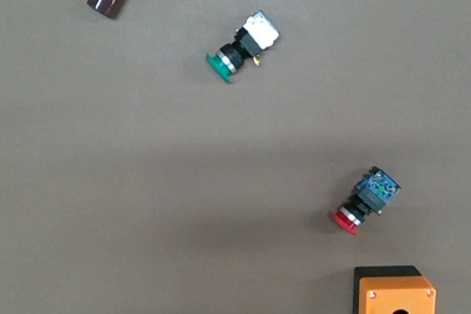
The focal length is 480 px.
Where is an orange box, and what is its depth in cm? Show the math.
Position in the image: (393, 295)
Edge pixels: (354, 306), (434, 306)
Span in the image = 434 - 354 = 80 px
Actual span ≈ 8.7 cm
Depth = focal length * actual span / span in the image = 480 * 8.7 / 80 = 52.2 cm
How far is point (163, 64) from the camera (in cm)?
53.9
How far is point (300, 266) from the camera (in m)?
0.59
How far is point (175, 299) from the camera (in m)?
0.60
